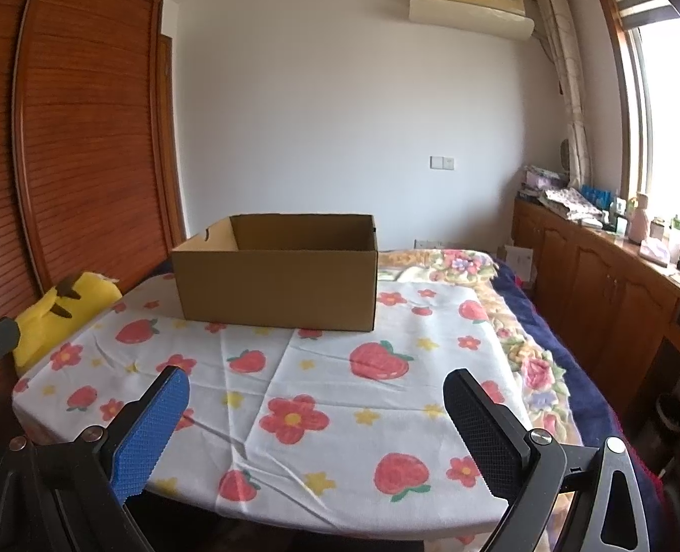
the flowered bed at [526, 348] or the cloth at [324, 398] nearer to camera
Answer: the cloth
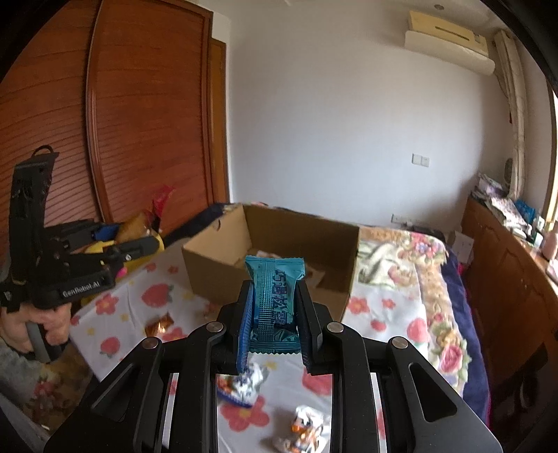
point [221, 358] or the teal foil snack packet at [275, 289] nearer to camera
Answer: point [221, 358]
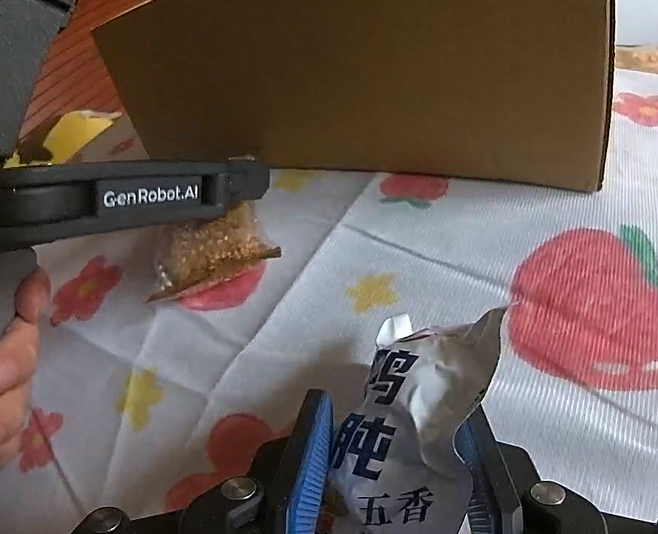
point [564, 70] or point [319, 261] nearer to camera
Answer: point [564, 70]
